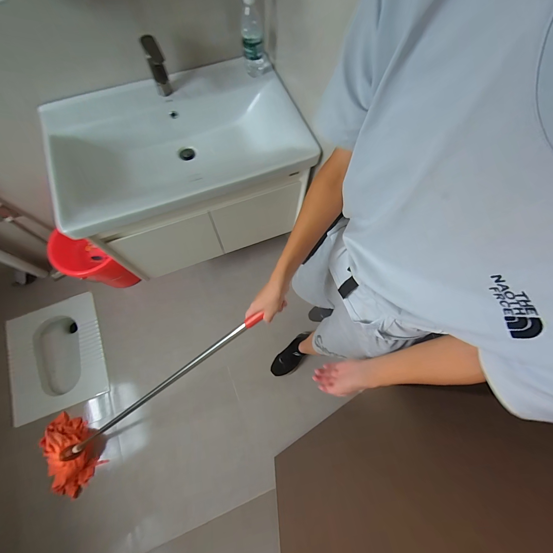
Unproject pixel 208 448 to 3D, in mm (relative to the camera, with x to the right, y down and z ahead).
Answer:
(-335, 848, 1312)

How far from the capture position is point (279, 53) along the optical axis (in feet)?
2.94

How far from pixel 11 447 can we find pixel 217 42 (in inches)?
81.69

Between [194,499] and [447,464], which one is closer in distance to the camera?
[447,464]

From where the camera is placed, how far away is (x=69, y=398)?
1.33 m

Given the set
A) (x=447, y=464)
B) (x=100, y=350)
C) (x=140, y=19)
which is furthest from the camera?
(x=100, y=350)

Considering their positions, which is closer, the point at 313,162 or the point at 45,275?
the point at 313,162

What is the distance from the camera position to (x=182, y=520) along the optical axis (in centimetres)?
118.2

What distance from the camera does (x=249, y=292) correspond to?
1.48 m

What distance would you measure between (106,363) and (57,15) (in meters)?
1.43

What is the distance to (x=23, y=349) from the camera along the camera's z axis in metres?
1.39

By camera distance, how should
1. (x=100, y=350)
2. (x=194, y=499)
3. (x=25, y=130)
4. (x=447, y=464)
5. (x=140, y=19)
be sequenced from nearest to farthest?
(x=447, y=464) < (x=140, y=19) < (x=25, y=130) < (x=194, y=499) < (x=100, y=350)

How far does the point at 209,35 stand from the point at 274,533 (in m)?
1.76

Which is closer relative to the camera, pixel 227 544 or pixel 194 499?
pixel 227 544

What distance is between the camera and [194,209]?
34.73 inches

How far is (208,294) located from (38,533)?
1334 mm

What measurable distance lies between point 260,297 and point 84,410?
1338 mm

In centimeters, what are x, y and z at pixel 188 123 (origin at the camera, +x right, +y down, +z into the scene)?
(-31.1, -53.9, 93.7)

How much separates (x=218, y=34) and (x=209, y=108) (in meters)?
0.22

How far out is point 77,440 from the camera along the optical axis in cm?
120.8

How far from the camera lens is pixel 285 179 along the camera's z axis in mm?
934

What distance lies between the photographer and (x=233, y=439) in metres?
1.31

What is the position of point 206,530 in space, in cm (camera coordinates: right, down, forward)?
(-30.1, 109.1, 114.2)
